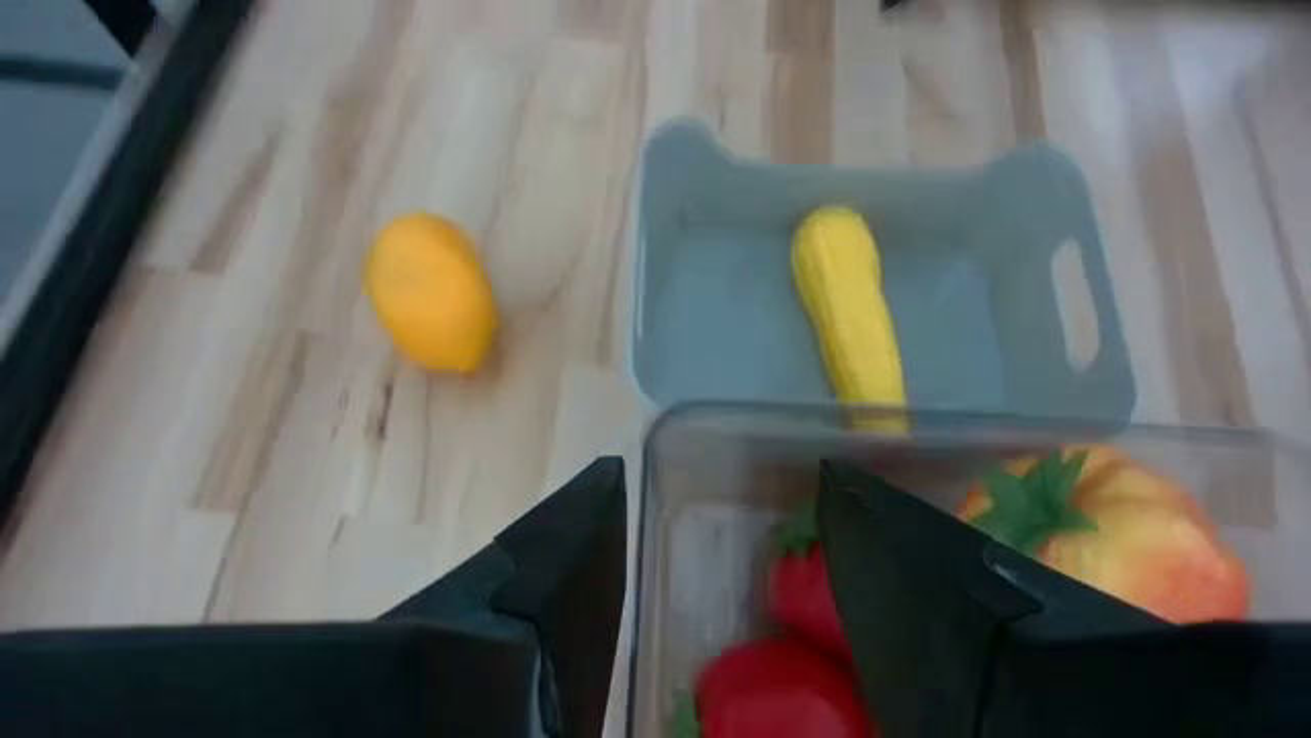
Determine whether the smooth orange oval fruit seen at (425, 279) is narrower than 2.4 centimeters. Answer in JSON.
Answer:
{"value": false}
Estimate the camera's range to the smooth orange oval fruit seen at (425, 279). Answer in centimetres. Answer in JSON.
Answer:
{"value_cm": 28.3}
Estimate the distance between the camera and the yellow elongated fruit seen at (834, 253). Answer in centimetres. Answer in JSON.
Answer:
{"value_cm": 31.4}
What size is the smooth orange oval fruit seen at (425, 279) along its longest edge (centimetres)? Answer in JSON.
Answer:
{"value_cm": 7.3}
